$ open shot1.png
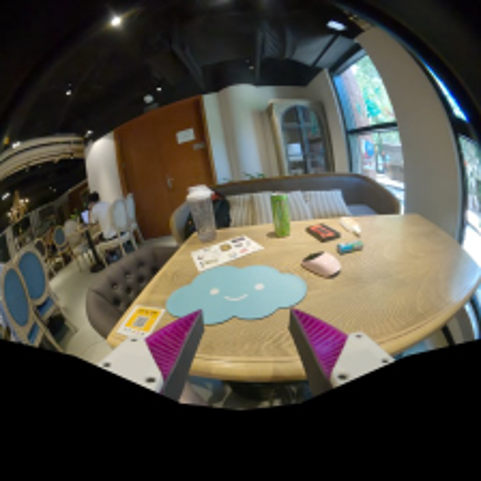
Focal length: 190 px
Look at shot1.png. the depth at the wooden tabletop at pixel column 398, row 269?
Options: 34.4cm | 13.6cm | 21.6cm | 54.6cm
34.4cm
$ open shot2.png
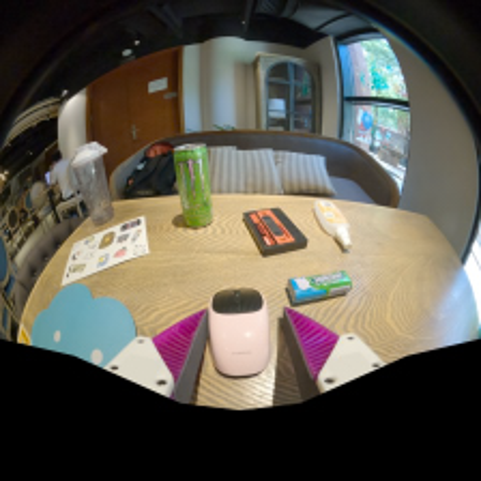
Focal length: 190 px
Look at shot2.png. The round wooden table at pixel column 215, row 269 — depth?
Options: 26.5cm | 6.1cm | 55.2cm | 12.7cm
26.5cm
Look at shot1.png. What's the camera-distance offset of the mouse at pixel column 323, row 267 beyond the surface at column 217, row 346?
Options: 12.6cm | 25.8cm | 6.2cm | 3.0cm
12.6cm
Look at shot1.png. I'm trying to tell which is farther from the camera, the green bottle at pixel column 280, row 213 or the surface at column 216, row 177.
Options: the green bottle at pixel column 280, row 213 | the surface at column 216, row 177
the surface at column 216, row 177
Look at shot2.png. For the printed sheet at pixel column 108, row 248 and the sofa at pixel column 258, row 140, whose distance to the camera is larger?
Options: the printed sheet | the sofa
the sofa
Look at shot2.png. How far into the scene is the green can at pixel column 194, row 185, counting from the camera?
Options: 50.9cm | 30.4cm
30.4cm
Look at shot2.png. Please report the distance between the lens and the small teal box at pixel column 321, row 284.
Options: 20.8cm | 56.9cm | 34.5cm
20.8cm
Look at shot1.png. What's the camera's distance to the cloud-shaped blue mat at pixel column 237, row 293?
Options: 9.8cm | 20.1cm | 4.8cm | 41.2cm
41.2cm
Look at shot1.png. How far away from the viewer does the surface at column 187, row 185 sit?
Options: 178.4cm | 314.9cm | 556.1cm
314.9cm
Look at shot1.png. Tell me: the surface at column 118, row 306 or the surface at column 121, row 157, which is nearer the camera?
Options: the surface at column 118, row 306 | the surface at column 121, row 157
the surface at column 118, row 306
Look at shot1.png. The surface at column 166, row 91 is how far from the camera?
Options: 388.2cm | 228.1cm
228.1cm
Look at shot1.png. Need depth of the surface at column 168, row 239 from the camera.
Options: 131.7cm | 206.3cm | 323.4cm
323.4cm
